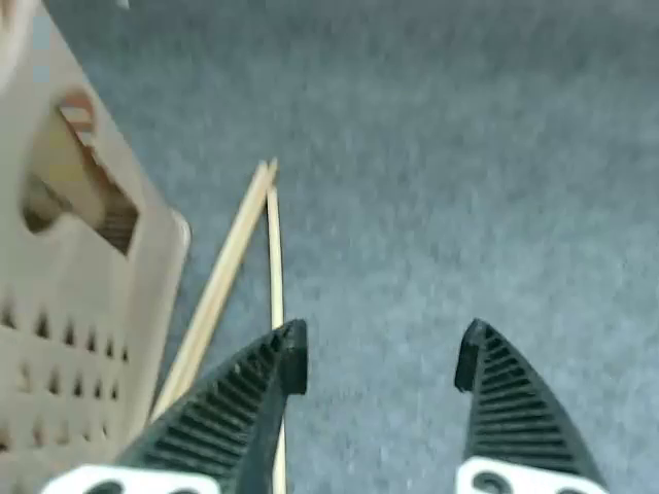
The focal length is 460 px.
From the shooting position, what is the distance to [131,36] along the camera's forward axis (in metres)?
0.313

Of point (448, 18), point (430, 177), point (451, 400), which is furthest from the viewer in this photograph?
point (448, 18)

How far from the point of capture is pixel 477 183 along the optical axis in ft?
0.893

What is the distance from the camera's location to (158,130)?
28.0cm

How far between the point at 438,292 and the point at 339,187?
0.082 m

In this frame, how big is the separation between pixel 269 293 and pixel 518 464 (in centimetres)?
17.5

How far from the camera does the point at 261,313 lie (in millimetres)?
235

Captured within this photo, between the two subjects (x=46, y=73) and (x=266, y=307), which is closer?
(x=46, y=73)

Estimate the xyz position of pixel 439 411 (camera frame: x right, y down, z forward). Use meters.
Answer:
(0.045, 0.077, 0.219)

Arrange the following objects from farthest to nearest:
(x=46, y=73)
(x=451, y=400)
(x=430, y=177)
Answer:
1. (x=430, y=177)
2. (x=451, y=400)
3. (x=46, y=73)

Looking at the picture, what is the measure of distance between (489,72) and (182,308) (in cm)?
24.4

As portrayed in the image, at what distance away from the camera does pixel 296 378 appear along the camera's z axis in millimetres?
120

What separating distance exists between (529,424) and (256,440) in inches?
2.05

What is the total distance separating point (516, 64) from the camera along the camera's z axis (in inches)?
12.41

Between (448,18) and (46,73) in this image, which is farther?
(448,18)

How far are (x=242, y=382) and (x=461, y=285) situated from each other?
167mm

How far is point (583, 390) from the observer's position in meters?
0.225

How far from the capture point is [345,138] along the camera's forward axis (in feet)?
0.927

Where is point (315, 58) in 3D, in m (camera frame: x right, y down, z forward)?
(-0.018, -0.126, 0.311)

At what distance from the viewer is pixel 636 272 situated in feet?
0.828

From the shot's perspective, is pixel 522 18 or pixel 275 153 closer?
pixel 275 153

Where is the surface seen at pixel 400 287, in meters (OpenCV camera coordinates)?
(0.030, 0.021, 0.243)
